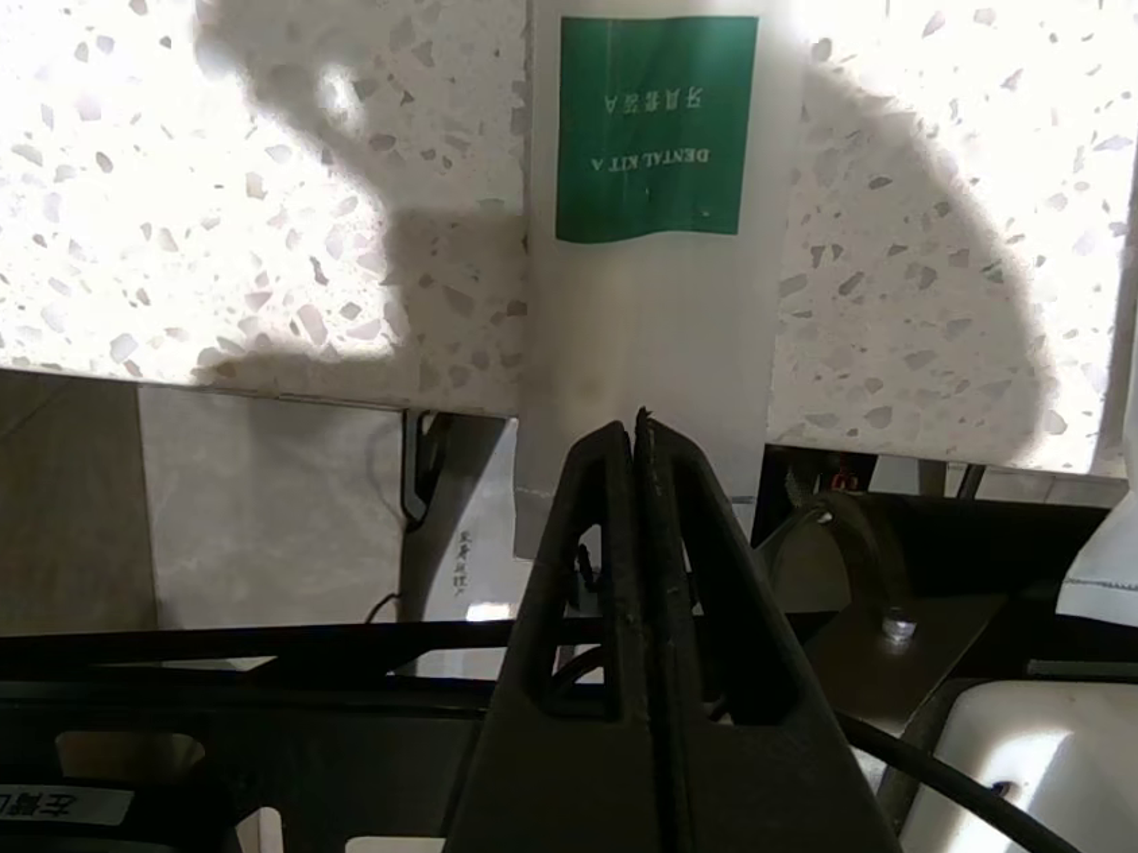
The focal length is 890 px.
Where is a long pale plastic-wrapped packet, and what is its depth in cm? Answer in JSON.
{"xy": [664, 76], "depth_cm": 12.0}
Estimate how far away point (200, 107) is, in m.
0.123
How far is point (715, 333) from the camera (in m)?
0.138
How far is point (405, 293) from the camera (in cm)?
13.8
